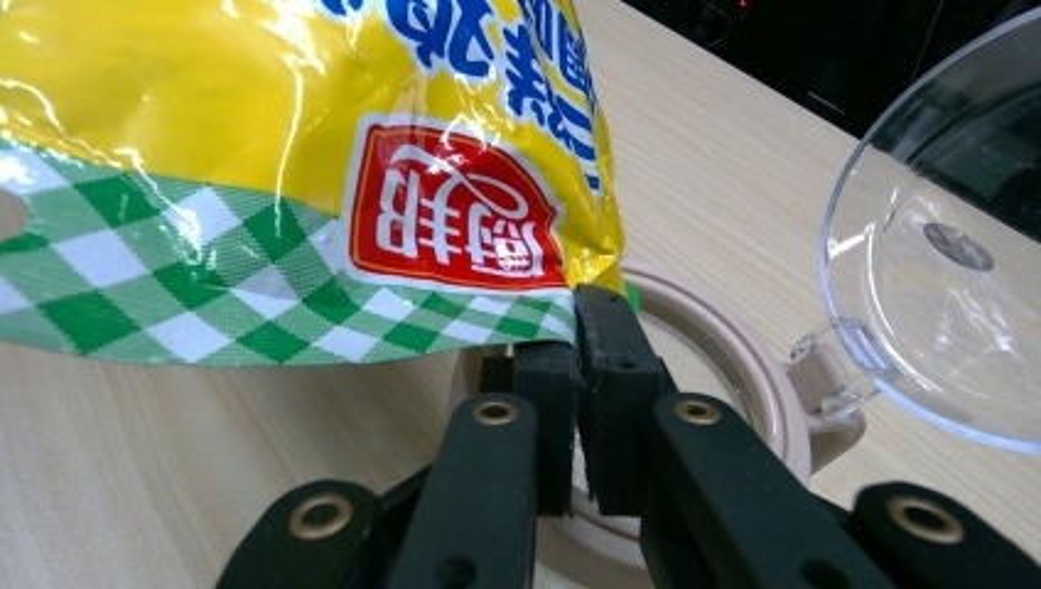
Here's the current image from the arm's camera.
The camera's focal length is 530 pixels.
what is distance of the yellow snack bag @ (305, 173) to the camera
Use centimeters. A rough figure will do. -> about 7 centimeters
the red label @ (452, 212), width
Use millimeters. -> about 24 millimeters
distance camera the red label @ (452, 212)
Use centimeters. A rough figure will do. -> about 9 centimeters
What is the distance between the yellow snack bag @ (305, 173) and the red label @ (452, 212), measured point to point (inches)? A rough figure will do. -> about 1 inch
